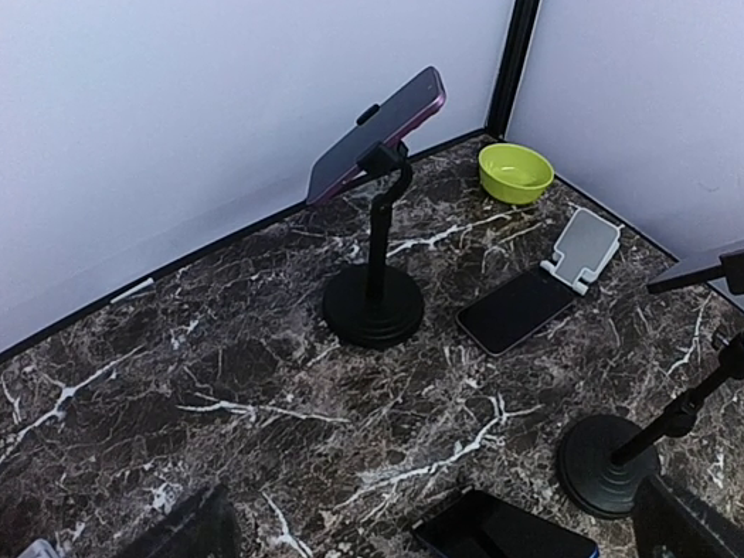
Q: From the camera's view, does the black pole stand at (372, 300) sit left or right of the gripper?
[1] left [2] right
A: 1
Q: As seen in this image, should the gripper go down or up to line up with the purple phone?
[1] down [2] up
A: 2
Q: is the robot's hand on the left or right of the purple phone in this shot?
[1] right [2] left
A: 1
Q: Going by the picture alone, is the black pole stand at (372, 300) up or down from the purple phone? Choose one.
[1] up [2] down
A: 2
